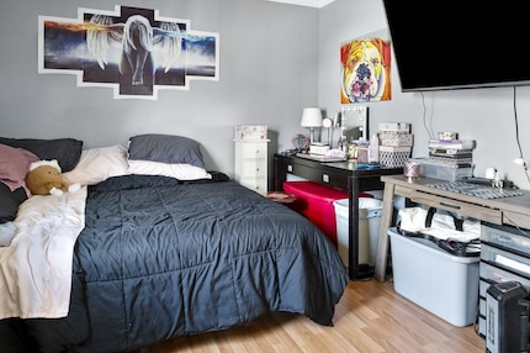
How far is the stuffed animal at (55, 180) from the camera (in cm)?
234.4
